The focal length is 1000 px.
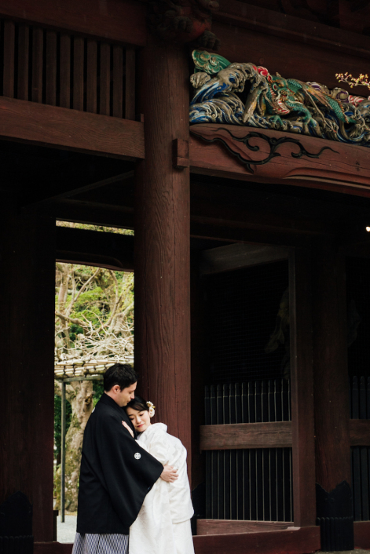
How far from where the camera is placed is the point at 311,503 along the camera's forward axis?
9.51 metres

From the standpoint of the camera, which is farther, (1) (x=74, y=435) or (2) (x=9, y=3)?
(1) (x=74, y=435)

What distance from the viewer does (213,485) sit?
33.2 feet

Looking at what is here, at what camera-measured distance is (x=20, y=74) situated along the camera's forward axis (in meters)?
6.11

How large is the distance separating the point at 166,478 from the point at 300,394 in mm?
4348

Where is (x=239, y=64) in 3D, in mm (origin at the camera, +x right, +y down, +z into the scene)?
(383, -1481, 6905)

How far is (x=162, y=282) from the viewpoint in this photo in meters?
6.37

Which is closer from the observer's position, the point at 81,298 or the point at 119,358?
the point at 119,358

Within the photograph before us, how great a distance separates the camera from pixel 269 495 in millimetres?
9767

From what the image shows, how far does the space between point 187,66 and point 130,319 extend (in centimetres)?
1566

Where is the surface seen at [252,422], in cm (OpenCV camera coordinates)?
(67, 145, 990)

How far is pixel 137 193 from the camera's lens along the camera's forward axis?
21.3 feet

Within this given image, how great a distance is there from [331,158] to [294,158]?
37 cm

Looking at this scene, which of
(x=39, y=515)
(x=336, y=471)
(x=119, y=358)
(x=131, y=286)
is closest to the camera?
(x=39, y=515)

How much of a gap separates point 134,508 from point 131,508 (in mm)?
17

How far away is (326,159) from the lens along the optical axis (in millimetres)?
7254

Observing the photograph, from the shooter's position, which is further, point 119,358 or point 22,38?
point 119,358

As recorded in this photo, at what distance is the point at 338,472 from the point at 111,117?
15.4 feet

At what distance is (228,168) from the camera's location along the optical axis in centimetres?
678

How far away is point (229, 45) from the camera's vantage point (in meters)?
7.05

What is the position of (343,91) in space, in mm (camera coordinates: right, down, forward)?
(1199, -1404, 7460)

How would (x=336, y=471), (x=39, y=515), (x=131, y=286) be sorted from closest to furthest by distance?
(x=39, y=515)
(x=336, y=471)
(x=131, y=286)

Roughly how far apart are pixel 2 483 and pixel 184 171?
2.99 m
